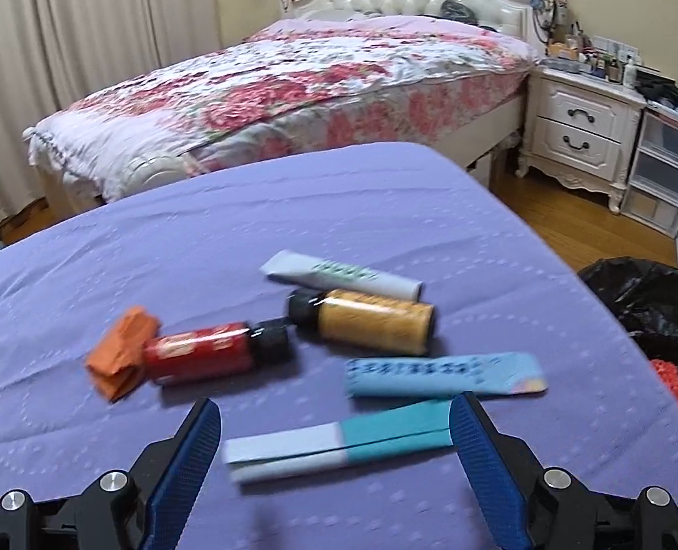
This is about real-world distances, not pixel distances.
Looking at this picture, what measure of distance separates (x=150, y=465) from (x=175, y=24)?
10.483ft

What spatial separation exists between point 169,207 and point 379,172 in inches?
7.40

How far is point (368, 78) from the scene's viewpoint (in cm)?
75.3

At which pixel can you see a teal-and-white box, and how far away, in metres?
[338,441], 0.133 metres

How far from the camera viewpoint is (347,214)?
27.2 cm

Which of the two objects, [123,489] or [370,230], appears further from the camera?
[370,230]

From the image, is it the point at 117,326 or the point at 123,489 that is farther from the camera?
the point at 117,326

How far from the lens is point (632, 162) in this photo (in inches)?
49.76

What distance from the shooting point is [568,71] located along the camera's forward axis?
131.9 cm

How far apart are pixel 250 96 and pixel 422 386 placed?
0.617m

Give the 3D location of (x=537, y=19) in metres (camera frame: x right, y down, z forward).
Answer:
(0.991, -1.313, 1.418)

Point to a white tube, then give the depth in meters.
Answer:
[342,274], 0.203 meters

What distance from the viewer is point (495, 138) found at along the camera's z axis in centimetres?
136.1

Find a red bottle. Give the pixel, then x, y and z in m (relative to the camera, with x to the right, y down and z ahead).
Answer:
(215,351), at (-0.054, 0.033, 0.161)

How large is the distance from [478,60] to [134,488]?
1355 millimetres

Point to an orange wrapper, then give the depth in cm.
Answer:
(122, 353), 17.1 cm

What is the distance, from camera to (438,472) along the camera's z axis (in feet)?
0.419

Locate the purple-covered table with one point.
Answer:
(16, 447)

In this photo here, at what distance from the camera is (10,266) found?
284 millimetres

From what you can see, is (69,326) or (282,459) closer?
(282,459)

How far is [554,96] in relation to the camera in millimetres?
1338

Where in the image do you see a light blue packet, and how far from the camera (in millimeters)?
(443, 375), 153 millimeters

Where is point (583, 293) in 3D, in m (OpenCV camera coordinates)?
(0.142, 0.008, 0.190)
